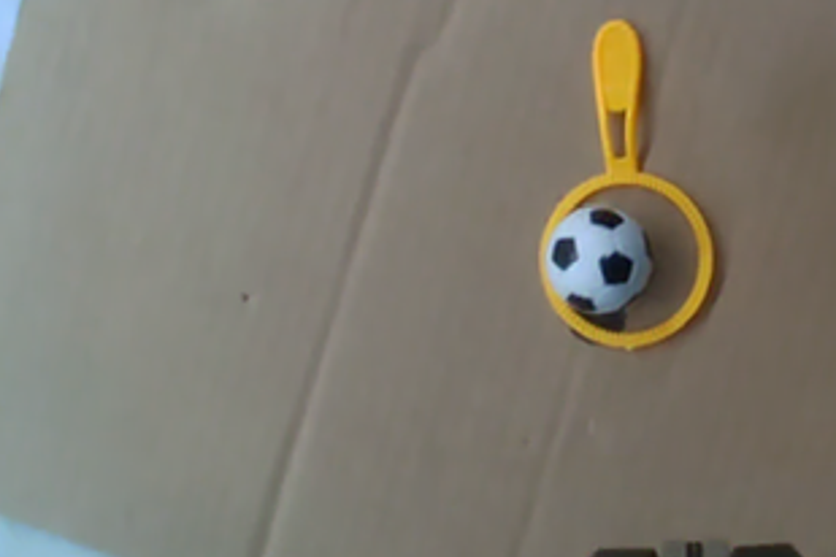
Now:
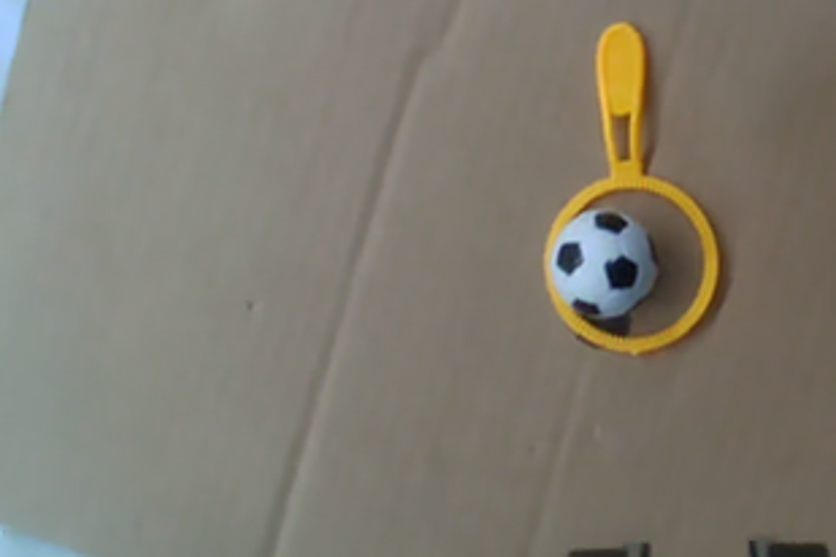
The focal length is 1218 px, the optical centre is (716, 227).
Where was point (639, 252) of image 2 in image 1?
[634, 248]
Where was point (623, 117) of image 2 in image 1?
[619, 114]
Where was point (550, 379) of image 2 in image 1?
[544, 374]
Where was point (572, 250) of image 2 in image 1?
[567, 245]
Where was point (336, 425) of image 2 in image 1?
[330, 419]
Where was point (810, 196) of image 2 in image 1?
[804, 193]
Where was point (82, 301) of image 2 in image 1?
[77, 293]
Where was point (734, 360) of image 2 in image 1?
[727, 356]
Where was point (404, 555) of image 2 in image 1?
[397, 548]
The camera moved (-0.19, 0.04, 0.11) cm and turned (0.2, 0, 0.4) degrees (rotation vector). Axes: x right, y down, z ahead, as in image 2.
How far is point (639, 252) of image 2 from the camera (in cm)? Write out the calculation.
In image 1: (634, 248)
Lens distortion: small
Corrected for the turn = (634, 248) rotated by (-0.2, 0, -0.4) degrees = (634, 253)
Parallax in x = 634 - 639 = -5 px, too small to triangulate
Estimated depth: about 39.0 cm
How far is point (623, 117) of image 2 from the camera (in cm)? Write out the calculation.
In image 1: (619, 114)
Lens distortion: small
Corrected for the turn = (619, 114) rotated by (-0.2, 0, -0.4) degrees = (618, 119)
Parallax in x = 618 - 623 = -5 px, too small to triangulate
Estimated depth: about 41.6 cm
